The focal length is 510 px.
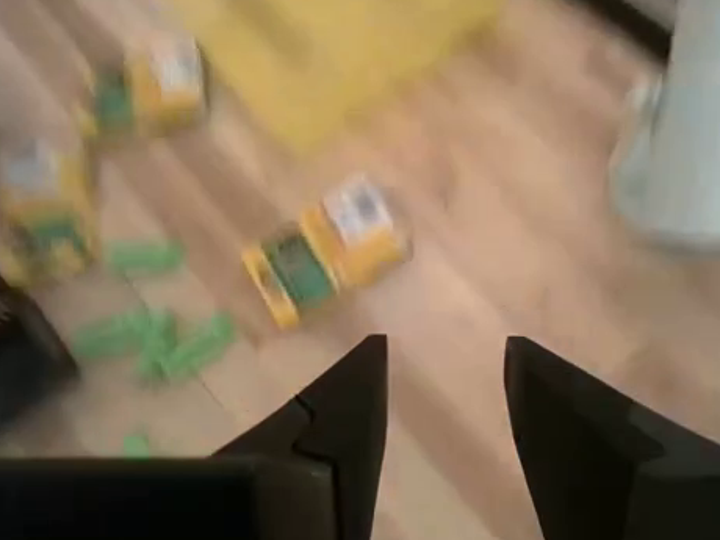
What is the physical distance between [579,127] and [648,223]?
0.478 ft

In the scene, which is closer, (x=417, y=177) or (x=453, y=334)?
(x=453, y=334)

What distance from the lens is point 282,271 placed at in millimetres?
386

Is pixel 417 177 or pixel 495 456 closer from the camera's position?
pixel 495 456

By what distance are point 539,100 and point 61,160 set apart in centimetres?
40.8

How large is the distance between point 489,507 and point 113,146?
41.7 centimetres

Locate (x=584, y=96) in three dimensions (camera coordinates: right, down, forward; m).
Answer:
(0.185, -0.143, 0.405)

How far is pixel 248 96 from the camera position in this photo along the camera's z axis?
45.0 cm

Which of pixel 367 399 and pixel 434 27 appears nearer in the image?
pixel 367 399

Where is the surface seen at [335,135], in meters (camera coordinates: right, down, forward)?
(-0.019, -0.112, 0.426)

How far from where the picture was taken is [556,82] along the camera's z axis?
1.349ft

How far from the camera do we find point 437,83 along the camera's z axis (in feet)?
1.40

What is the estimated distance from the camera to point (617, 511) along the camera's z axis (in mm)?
58

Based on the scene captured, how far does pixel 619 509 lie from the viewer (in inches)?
2.28

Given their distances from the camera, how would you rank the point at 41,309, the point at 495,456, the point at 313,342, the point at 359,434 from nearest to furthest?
the point at 359,434 → the point at 495,456 → the point at 313,342 → the point at 41,309

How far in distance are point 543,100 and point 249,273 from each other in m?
0.28

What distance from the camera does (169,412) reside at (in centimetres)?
38.0

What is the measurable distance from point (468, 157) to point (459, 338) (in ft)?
0.48

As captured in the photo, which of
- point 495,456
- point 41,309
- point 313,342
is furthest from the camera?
point 41,309

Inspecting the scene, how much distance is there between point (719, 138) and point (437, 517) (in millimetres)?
279

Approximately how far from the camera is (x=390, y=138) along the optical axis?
418 millimetres

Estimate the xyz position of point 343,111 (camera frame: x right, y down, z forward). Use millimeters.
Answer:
(-13, -133, 431)

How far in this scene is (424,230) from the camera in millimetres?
391
